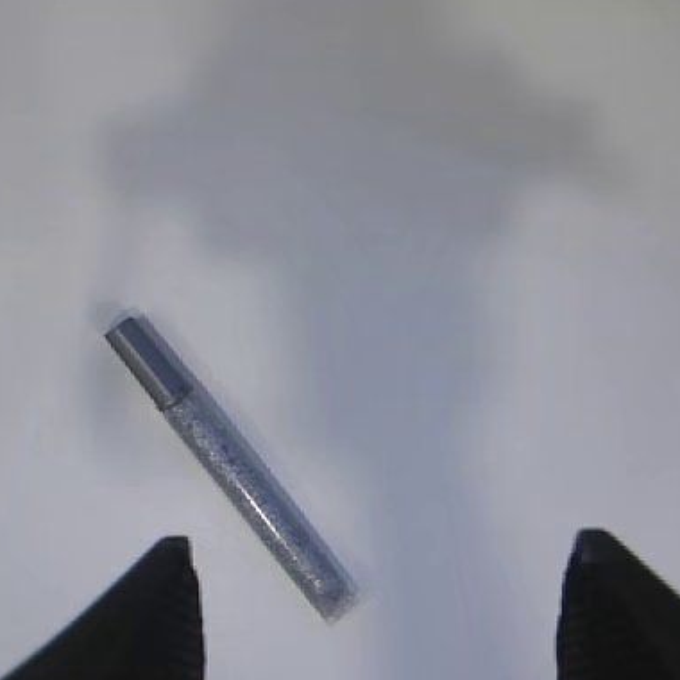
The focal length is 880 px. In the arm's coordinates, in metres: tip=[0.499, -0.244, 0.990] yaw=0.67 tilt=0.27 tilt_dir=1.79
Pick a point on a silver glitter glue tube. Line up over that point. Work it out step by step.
Silver glitter glue tube: at (190, 408)
Going straight down, the gripper lands at: (301, 348)
Error right in the picture ≈ -0.038 m
Error up in the picture ≈ -0.018 m
Picture right, in the arm's axes = (cos(yaw), sin(yaw)) = (cos(0.67), sin(0.67)) = (0.784, 0.621)
Picture up, in the arm's axes = (-sin(yaw), cos(yaw)) = (-0.621, 0.784)
Move = error right × picture right + error up × picture up = -0.038 × (0.784, 0.621) + (-0.018) × (-0.621, 0.784) = (-0.019, -0.038) m
Target = tip + move = (0.499, -0.244) + (-0.019, -0.038) = (0.480, -0.282) m
Length of the move = √((-0.019)² + (-0.038)²) = 0.042 m
Lined up to begin with (within 0.02 m)? 0.042 ≥ 0.02, so no
